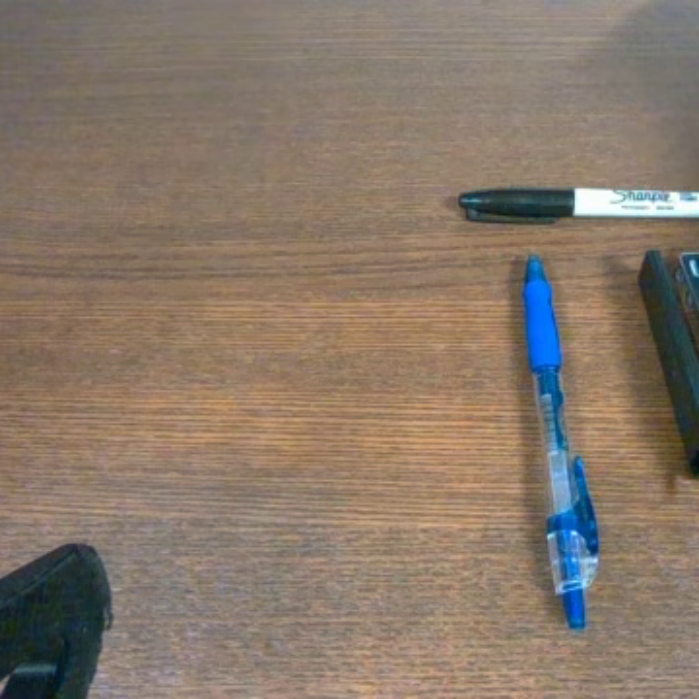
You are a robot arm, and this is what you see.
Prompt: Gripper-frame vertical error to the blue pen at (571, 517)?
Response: 6.4 centimetres down.

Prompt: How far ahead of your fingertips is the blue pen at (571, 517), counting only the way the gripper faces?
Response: 8.6 centimetres.

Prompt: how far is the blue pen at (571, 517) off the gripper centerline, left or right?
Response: 4.9 centimetres to the right.

